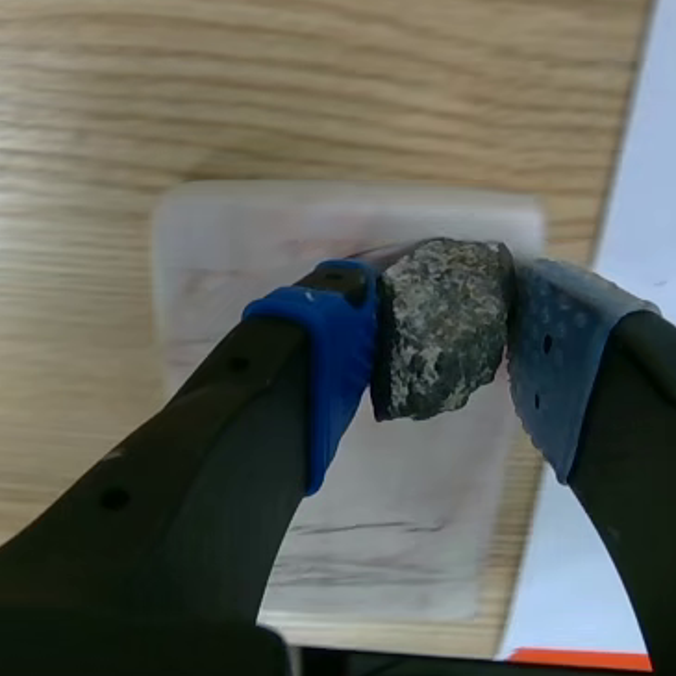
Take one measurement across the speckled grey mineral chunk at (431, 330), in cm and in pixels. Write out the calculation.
True span: about 2.2 cm
Endpoints: (380, 326), (506, 337)
Apparent span = sqrt((506 - 380)^2 + (337 - 326)^2) = 126 px
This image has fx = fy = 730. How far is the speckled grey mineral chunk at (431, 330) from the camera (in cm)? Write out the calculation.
Depth = focal length * true span / apparent span = 730 * 2.2 / 126 = 12.7 cm
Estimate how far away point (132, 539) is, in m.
0.072
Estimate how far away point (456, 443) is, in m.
0.127
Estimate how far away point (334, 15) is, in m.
0.102
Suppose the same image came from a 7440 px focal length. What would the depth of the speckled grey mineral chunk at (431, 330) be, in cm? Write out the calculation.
Depth = focal length * true span / apparent span = 7440 * 2.2 / 126 = 129.9 cm
